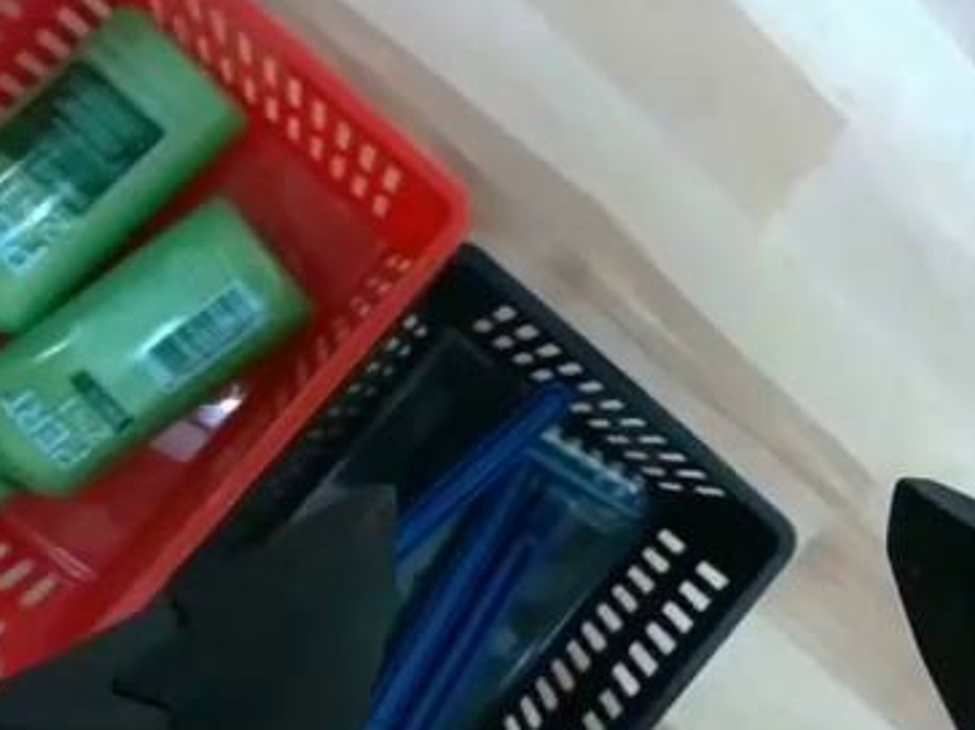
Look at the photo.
1. What distance is the dark basket at 640,586 from the camera at? [mm] Just the number.
244
2. In this picture, the red basket at 398,186 is left of the gripper or right?
left
3. Tell me whether the jaws would still fall short of the red basket at 398,186 once pushed 300 mm along their axis. Return a boolean.
False
